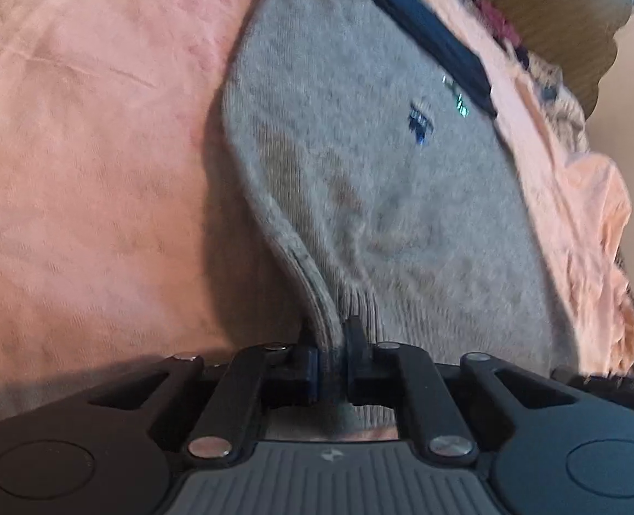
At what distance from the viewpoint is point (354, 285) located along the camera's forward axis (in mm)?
162

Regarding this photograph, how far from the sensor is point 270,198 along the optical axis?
15.5cm

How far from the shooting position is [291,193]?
6.44 inches

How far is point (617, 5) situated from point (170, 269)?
2.15 m

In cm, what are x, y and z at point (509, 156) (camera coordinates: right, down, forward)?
(26.3, -13.5, 50.5)

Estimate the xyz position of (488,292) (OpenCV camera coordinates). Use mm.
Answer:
(122, 27, 276)

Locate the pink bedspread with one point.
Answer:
[35,83]

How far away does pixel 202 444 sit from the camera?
6.3 cm

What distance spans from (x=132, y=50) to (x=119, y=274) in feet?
0.30

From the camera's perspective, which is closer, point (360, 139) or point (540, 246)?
point (360, 139)

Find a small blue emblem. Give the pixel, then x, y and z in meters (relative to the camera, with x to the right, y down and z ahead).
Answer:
(418, 124), at (0.077, -0.101, 0.295)

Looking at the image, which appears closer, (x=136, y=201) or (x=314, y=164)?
(x=136, y=201)

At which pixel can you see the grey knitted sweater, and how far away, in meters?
[380, 171], 0.223 meters

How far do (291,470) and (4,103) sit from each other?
13.3cm

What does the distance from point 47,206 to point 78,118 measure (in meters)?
0.04

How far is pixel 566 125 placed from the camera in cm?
130.2

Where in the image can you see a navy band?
[390,6]

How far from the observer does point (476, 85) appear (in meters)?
0.47

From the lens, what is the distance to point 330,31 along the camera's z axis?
243mm

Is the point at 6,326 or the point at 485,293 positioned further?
the point at 485,293

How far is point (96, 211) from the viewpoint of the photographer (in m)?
0.12
